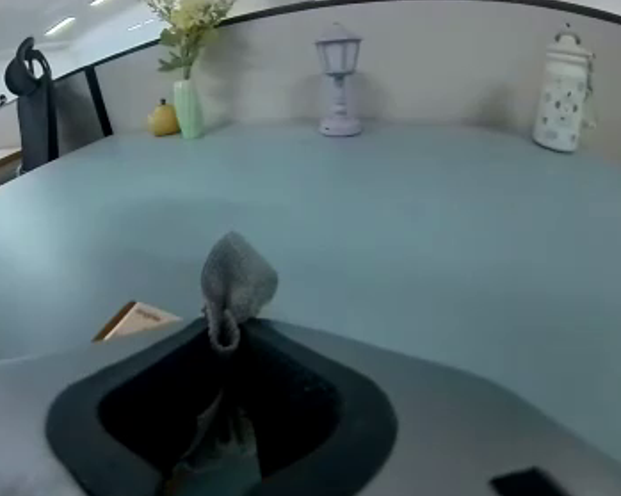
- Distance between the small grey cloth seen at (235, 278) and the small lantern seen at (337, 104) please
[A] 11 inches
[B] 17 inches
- B
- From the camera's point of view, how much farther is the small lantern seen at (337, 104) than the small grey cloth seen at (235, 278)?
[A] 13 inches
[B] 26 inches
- A
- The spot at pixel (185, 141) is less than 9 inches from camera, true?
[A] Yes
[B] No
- B
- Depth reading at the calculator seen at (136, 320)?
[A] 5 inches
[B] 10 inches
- A
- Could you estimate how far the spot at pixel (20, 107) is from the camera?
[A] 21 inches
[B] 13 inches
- A
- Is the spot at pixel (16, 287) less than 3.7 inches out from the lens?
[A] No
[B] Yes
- A
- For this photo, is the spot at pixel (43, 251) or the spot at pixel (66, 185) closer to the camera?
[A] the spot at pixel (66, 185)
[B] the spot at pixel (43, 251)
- B
